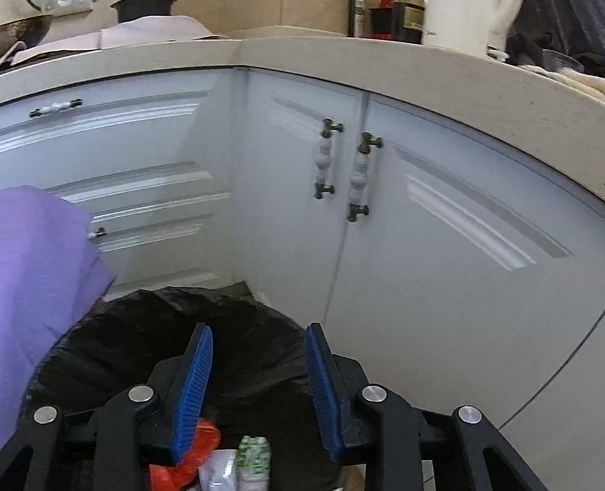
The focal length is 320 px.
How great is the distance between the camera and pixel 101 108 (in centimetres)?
53.4

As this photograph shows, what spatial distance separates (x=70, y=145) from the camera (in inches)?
21.00

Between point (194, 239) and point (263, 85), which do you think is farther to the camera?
point (194, 239)

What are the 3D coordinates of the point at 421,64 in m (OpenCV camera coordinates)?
(0.116, -0.167, 0.254)

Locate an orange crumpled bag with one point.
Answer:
(187, 460)

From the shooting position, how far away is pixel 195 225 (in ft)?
2.665

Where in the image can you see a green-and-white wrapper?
(253, 466)

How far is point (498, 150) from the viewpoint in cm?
23.9

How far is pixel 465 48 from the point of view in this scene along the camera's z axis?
0.391 metres

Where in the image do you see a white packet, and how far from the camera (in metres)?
(218,484), 0.217 metres

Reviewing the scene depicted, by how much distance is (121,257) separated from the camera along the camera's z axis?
749 millimetres

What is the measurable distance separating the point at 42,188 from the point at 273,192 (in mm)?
527

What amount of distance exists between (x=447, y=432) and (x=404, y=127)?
1.079 feet

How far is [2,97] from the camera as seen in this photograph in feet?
1.244

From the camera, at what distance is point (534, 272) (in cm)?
23.2

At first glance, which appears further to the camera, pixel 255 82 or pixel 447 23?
pixel 255 82

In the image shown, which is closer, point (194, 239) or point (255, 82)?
point (255, 82)

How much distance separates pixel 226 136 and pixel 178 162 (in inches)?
5.03

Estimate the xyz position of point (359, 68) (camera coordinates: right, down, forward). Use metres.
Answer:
(0.071, -0.203, 0.332)

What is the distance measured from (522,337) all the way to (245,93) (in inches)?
27.39
